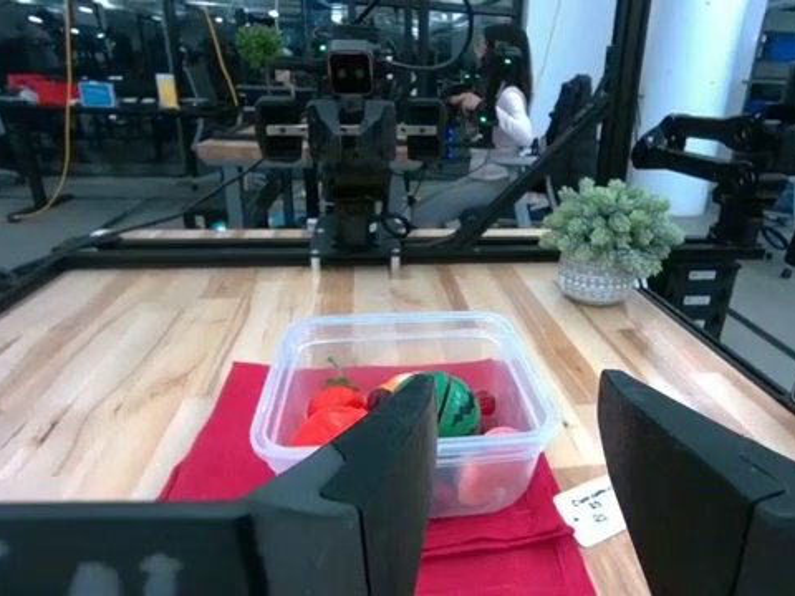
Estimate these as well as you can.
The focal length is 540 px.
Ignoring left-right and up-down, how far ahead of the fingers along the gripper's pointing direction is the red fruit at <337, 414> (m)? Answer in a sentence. Projected onto the approach axis, the distance from the fingertips to the red fruit at <337, 414> comes to 0.182m.
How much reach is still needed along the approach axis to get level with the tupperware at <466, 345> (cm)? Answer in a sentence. In the gripper's forward direction, the gap from the tips to the tupperware at <466, 345> measures 29.9cm.
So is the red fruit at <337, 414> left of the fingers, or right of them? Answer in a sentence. To bring the tool in line with the red fruit at <337, 414>, nudge it left.
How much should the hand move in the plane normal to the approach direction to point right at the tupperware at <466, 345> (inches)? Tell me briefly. Go 0.4in to the left and 4.9in down.
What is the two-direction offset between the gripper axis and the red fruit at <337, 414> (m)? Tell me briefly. The gripper should go 0.088m to the left and 0.116m down.
